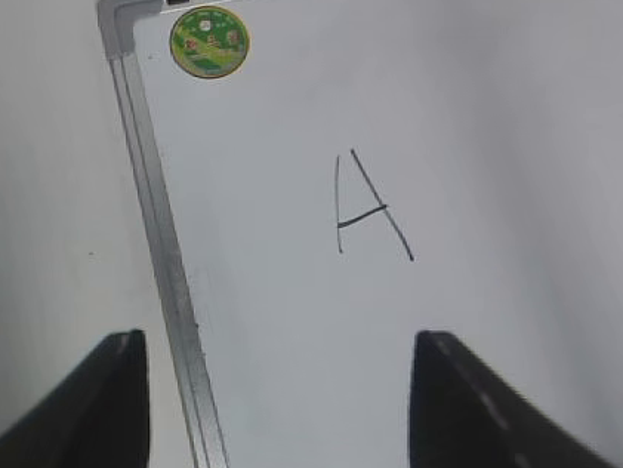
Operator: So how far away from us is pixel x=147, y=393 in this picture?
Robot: about 117 millimetres
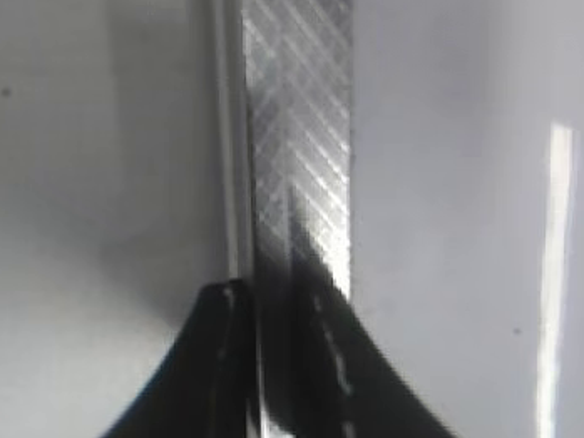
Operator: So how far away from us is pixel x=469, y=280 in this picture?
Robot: about 135 millimetres
